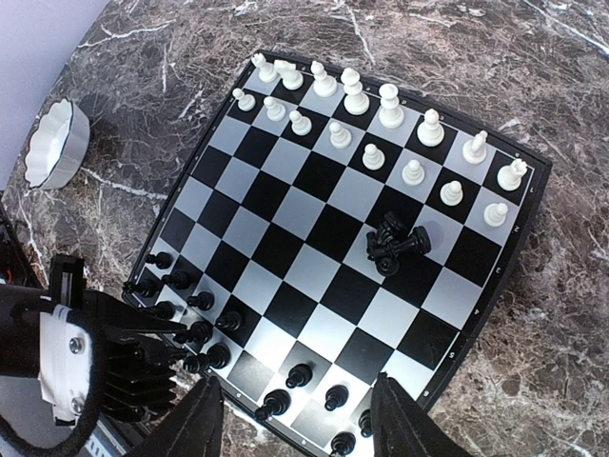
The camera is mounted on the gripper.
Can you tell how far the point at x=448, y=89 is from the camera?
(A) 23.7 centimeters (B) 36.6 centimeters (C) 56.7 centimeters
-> A
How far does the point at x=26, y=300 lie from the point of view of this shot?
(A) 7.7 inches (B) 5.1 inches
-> B
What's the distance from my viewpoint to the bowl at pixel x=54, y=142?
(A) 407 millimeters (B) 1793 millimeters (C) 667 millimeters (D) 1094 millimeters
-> A
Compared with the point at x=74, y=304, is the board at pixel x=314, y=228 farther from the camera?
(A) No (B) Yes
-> B
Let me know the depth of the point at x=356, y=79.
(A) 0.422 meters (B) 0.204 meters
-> B
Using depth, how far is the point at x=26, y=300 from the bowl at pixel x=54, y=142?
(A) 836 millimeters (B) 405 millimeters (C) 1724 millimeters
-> B
